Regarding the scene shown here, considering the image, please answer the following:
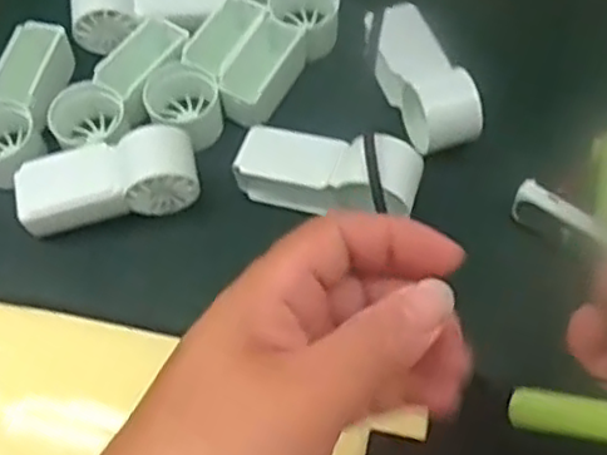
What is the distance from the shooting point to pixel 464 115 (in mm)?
404

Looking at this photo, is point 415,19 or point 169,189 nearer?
point 169,189

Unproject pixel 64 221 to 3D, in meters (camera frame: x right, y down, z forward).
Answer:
(-0.125, -0.003, 0.414)

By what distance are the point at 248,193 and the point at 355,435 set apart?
0.141 meters

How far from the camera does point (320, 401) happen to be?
0.223 metres

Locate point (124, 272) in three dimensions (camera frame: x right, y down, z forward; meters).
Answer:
(-0.100, 0.025, 0.441)

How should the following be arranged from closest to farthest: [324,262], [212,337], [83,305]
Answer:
[212,337], [324,262], [83,305]

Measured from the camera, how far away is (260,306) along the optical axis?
24.6 cm

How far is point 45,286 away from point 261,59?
17.5 cm

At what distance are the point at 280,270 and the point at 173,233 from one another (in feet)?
0.650

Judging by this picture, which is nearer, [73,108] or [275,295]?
[275,295]

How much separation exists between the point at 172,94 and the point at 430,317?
255mm

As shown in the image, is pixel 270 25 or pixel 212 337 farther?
pixel 270 25

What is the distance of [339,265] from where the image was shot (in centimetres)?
26.8

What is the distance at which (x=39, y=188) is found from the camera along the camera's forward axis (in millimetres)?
410

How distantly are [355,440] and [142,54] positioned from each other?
9.53 inches

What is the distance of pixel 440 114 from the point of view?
1.323ft

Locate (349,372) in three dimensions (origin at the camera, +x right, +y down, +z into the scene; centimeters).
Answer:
(1.3, 4.2, 22.8)

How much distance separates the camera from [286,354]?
0.753 feet

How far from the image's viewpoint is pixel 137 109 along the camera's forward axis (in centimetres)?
42.9

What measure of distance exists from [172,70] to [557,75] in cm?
25.8

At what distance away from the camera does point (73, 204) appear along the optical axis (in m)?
0.408

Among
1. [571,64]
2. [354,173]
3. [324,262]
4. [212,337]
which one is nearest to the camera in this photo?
[212,337]
